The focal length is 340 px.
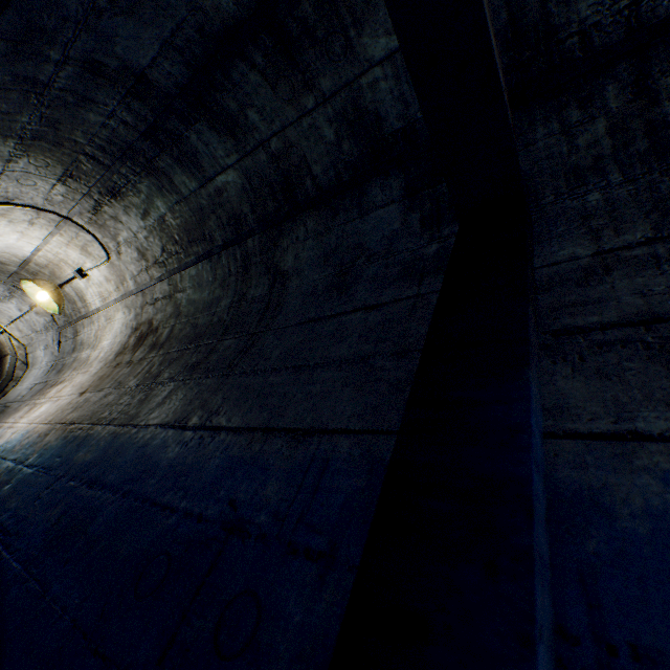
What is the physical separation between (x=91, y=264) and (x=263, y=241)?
8.46 feet

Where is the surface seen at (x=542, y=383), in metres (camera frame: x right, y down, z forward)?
(0.50, 0.12, 0.81)

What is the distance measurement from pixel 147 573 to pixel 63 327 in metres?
5.19

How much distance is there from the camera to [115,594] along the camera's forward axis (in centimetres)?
96

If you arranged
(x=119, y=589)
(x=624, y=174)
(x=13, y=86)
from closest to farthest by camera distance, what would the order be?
(x=119, y=589) < (x=624, y=174) < (x=13, y=86)

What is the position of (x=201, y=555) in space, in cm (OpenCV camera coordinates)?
(-36, 60, 91)

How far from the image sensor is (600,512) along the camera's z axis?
565 millimetres

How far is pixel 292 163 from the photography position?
6.79 feet

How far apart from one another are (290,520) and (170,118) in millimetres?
2391

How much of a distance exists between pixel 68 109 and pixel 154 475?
218cm

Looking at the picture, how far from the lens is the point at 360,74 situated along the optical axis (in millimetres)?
1665

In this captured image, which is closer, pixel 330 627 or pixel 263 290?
pixel 330 627

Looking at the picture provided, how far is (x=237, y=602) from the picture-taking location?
2.48 ft

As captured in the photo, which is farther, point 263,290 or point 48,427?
point 48,427

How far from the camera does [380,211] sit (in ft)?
5.94

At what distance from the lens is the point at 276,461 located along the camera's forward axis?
3.47 ft

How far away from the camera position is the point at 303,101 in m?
1.83

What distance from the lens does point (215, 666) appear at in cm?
67

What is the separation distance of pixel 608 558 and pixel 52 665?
4.31 ft

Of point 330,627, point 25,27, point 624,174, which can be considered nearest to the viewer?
point 330,627

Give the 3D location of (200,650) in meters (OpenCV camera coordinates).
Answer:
(-0.29, 0.67, 0.71)

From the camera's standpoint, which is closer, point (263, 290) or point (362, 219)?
point (362, 219)

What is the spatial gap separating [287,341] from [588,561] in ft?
4.53
